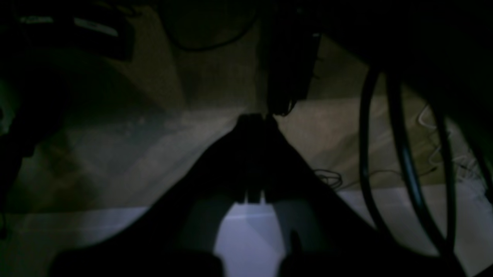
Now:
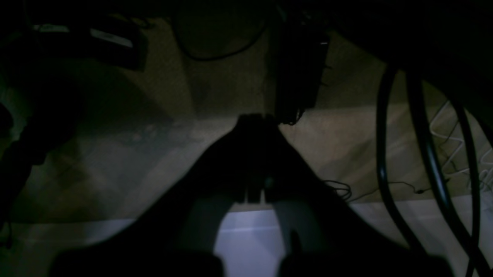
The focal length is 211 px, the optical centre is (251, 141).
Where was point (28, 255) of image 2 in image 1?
[23, 244]
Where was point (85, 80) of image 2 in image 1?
[71, 70]
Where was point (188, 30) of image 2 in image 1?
[176, 19]
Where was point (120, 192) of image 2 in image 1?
[113, 182]
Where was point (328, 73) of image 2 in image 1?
[320, 65]
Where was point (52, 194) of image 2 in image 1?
[44, 184]
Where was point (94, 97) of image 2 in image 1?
[82, 88]
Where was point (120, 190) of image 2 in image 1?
[112, 180]
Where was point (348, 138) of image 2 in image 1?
[339, 128]
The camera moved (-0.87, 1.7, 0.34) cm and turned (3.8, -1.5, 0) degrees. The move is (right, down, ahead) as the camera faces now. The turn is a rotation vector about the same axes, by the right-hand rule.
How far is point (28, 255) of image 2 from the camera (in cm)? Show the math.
In image 1: (23, 244)
Lens distortion: too large to triangulate
Depth by eye ≈ 87.8 cm
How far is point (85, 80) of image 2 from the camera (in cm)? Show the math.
In image 1: (71, 70)
Lens distortion: small
With the camera's turn undone = (71, 70) rotated by (-3.8, 1.5, 0) degrees = (84, 87)
Disparity in y = 87 - 80 = 7 px, too small to triangulate
Depth by eye ≈ 58.0 cm
